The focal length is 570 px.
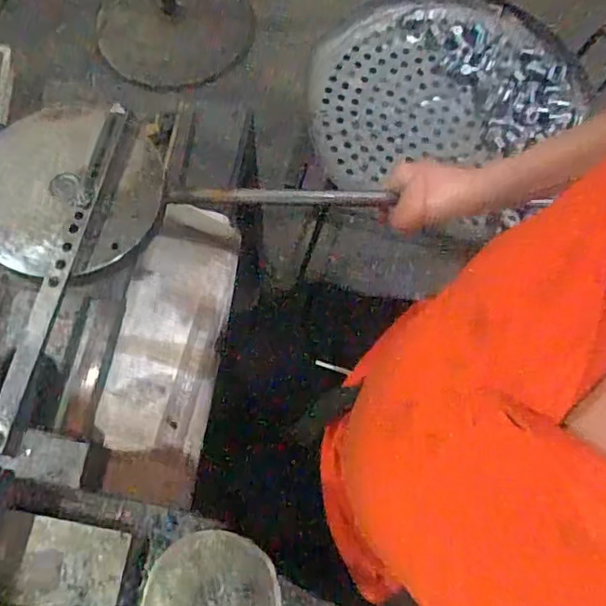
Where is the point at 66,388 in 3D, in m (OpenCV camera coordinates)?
(-0.214, 0.077, 0.513)

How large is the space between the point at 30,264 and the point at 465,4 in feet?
2.411

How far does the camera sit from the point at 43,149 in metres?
0.587

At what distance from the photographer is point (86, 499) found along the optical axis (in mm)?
469

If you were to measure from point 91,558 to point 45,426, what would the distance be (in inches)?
4.73

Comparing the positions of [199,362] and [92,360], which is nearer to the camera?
[92,360]

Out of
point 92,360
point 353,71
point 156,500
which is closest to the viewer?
point 92,360

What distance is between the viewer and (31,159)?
58.2 cm

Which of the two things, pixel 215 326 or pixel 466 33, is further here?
pixel 466 33

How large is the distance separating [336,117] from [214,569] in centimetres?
58.7

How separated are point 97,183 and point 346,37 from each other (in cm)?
50.8

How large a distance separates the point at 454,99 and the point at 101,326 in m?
0.593

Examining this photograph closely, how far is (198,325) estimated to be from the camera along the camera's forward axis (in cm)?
69.1

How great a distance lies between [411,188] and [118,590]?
0.435 m

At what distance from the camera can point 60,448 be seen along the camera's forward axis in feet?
1.602

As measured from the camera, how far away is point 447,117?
820mm

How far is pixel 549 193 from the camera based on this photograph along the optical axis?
0.524 metres

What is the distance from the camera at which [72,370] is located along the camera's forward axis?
1.725ft

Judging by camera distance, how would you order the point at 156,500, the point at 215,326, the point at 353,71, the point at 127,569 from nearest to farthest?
the point at 127,569 → the point at 156,500 → the point at 215,326 → the point at 353,71

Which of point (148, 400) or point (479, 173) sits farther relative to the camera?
point (148, 400)

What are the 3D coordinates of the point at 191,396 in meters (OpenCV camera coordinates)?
(-0.126, 0.105, 0.647)

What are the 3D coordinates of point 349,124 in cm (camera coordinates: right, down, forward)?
(6.3, -24.5, 78.6)

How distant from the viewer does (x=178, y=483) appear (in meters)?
0.627
